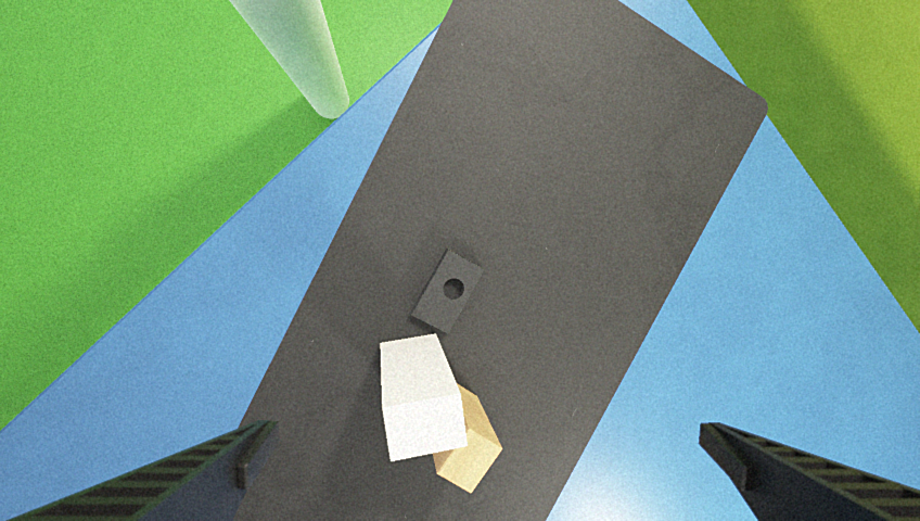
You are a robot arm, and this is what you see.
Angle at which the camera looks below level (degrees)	78
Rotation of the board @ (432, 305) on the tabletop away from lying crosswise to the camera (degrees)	60
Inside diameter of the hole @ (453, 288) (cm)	1.8
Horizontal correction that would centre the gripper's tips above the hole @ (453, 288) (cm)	4.4
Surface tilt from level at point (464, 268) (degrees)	1
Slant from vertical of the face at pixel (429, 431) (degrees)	90
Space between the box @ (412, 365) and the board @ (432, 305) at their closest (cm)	0.6
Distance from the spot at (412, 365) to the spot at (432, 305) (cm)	6.9
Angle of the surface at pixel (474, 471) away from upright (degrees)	90
